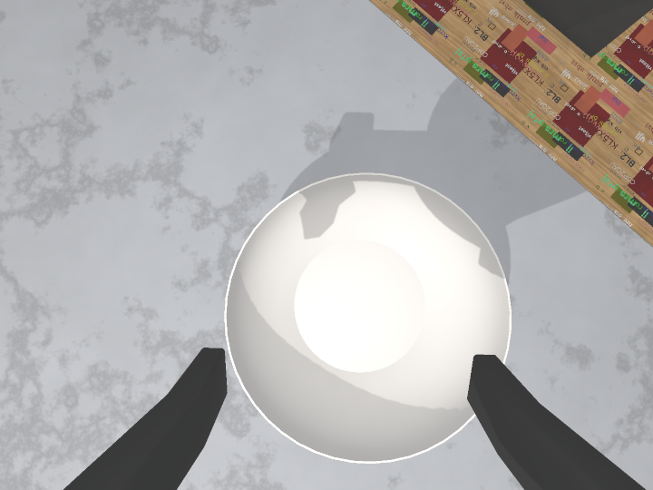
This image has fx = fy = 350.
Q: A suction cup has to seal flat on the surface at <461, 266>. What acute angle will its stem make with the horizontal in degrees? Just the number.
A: 40
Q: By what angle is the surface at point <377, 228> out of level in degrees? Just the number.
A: 35
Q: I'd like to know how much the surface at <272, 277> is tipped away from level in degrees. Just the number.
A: 41
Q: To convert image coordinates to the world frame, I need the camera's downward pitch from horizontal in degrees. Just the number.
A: 86
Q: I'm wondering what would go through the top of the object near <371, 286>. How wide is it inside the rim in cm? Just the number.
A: 17.8
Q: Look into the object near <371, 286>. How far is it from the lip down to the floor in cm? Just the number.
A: 5.4
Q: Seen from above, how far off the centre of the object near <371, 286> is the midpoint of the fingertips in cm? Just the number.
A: 2.4
